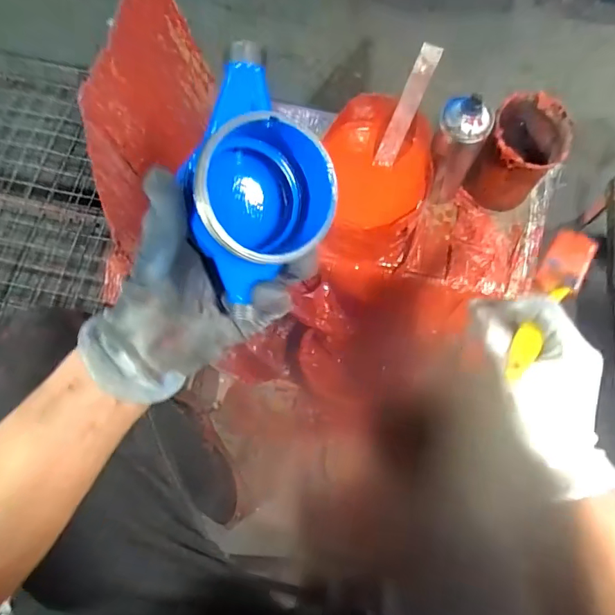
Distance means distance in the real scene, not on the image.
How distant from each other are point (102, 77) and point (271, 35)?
697 millimetres

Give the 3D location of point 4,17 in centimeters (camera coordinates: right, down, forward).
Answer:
(-67.9, -65.0, 101.5)

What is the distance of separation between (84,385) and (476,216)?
1.885 ft

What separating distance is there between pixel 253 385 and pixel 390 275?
13.18 inches

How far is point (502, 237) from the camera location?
2.135 feet

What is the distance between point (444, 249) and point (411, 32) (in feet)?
2.223

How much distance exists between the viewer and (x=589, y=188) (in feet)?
3.177

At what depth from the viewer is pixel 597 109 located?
113.9 cm

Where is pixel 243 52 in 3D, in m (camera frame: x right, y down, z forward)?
(-0.038, -0.150, 0.266)

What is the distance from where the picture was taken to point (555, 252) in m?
0.404

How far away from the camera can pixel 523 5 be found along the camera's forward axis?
1125 millimetres

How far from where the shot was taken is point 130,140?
0.569 metres

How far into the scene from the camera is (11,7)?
1.014 meters

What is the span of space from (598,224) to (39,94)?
111.7 centimetres

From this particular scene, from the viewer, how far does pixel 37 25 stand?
3.435ft

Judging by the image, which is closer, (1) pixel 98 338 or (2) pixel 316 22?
(1) pixel 98 338

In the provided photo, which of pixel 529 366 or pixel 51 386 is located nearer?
pixel 51 386

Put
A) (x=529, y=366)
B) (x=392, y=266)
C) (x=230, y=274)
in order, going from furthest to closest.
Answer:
(x=392, y=266), (x=529, y=366), (x=230, y=274)

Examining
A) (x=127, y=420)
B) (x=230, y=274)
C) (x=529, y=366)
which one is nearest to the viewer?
(x=230, y=274)

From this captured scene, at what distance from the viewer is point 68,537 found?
35.4 centimetres

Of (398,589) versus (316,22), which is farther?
(316,22)

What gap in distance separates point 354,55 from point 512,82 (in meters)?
0.390

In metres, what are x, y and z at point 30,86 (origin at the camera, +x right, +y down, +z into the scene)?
(-0.527, -0.420, 0.860)
